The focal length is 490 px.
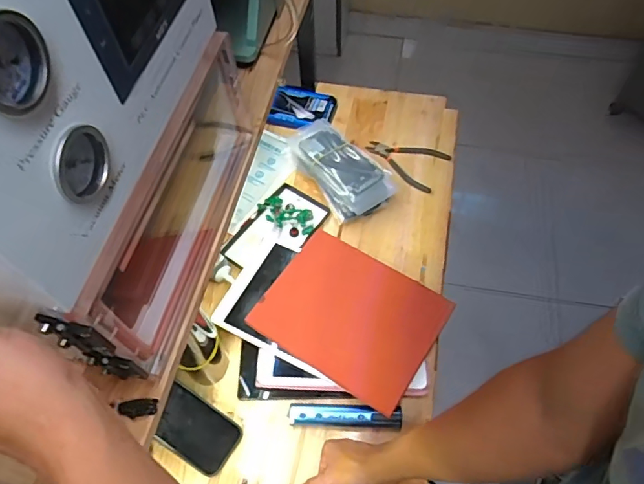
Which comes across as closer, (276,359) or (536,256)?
(276,359)

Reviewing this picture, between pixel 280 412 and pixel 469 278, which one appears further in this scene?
pixel 469 278

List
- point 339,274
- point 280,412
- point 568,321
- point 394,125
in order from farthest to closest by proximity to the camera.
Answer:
point 568,321
point 394,125
point 339,274
point 280,412

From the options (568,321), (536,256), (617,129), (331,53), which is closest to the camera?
(568,321)

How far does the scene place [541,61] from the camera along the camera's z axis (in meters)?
1.80

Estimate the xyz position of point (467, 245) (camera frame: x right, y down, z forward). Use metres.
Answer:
(0.674, 0.017, 2.275)

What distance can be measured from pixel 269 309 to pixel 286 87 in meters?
0.49

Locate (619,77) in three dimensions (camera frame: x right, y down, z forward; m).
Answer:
(0.984, -0.545, 1.622)

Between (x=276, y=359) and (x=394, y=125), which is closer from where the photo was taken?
(x=276, y=359)

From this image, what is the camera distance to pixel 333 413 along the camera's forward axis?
0.66 meters

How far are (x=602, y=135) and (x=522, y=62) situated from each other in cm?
43.6

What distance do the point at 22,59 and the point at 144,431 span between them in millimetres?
294

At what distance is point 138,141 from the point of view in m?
0.34

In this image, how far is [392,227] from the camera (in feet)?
2.71

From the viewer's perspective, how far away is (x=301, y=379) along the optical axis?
0.69 m

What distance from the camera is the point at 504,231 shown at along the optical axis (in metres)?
2.17

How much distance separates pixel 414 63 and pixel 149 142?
1924 mm

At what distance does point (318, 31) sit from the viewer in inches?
73.83

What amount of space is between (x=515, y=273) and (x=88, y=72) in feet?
7.53

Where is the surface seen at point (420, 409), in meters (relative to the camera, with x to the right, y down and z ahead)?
(0.136, 0.230, 0.675)

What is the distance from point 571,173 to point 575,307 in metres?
0.62

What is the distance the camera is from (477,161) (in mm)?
1818

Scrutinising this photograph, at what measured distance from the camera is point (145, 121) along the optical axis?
1.117 feet
